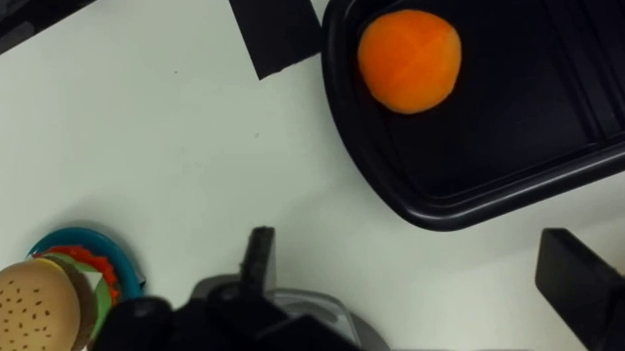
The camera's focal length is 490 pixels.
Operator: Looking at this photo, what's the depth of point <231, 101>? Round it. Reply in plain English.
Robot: In this image, the depth of point <231, 101> is roughly 32 centimetres.
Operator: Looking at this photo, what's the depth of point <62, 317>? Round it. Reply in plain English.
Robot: In this image, the depth of point <62, 317> is roughly 28 centimetres.
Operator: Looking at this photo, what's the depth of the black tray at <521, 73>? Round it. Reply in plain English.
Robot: In this image, the depth of the black tray at <521, 73> is roughly 28 centimetres.
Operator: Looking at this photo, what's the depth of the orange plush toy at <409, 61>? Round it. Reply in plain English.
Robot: In this image, the depth of the orange plush toy at <409, 61> is roughly 25 centimetres.
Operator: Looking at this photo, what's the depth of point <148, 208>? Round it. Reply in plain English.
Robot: In this image, the depth of point <148, 208> is roughly 34 centimetres.
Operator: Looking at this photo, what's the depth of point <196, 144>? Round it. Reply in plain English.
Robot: In this image, the depth of point <196, 144> is roughly 33 centimetres.
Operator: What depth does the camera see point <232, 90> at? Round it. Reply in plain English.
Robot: The distance between the camera and point <232, 90> comes out to 32 centimetres.
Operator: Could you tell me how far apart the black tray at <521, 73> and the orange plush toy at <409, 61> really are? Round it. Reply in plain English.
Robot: The distance from the black tray at <521, 73> to the orange plush toy at <409, 61> is 8 centimetres.
